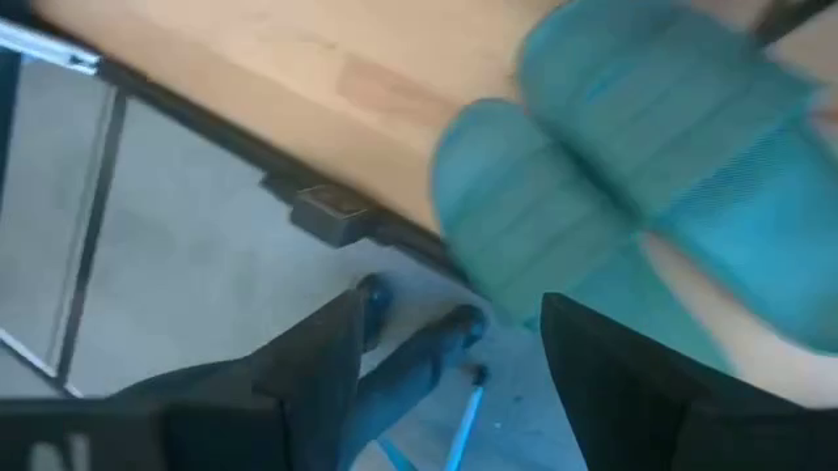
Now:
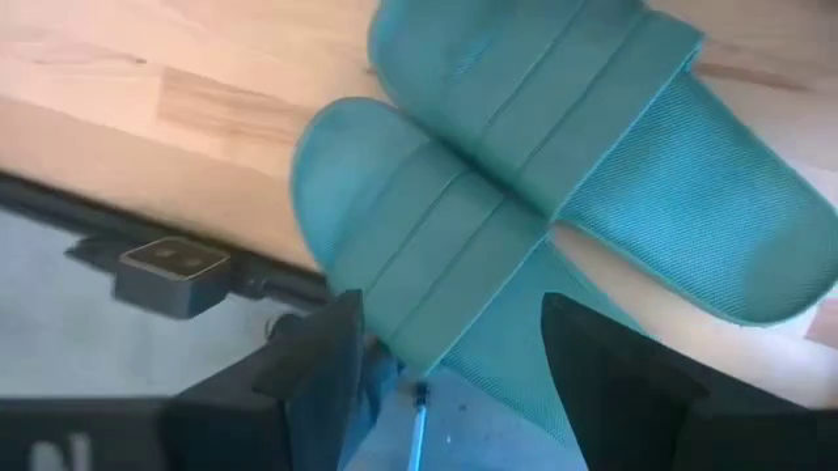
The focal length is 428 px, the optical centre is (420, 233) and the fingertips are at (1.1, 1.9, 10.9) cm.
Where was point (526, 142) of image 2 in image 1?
[633, 156]
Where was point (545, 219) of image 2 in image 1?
[637, 221]
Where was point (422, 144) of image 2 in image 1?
[545, 144]
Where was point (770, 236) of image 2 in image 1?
out of view
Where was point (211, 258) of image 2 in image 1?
[357, 206]
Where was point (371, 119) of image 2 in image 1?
[507, 118]
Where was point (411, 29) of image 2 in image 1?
[559, 50]
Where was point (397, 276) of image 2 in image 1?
[503, 247]
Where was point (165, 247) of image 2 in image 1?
[325, 192]
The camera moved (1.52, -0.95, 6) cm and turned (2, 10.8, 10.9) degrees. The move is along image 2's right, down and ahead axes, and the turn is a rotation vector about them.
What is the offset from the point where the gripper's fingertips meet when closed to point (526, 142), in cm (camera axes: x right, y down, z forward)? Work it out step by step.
Same point in image 1: (633, 156)
Lens distortion: small
Corrected for the turn = (633, 156) rotated by (-2, -10.8, -10.9) degrees = (524, 147)
Shift in y = 147 - 142 = 5 px, too small to triangulate
Estimated depth ≈ 19.5 cm
Right of the camera = (x - centre x) * depth / focal length = (526 - 420) * 19.5 / 428 = 4.8 cm
Down from the camera = (y - centre y) * depth / focal length = (142 - 233) * 19.5 / 428 = -4.1 cm
Offset = (right, down, depth) - fingertips = (4.8, -4.1, 19.5) - (1.1, 1.9, 10.9) = (3.7, -6.0, 8.6) cm
Is that point where the fingertips would close? no
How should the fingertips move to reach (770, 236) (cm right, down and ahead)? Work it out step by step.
Same point in image 1: out of view, so can't triangulate
Estimated depth ≈ 22.0 cm
Right of the camera ≈ 18.2 cm
Down from the camera ≈ 0.2 cm
Offset = (right, down, depth) - fingertips = (18.2, 0.2, 22.0) - (1.1, 1.9, 10.9) = (17.1, -1.7, 11.1) cm
Is that point where the fingertips would close? no
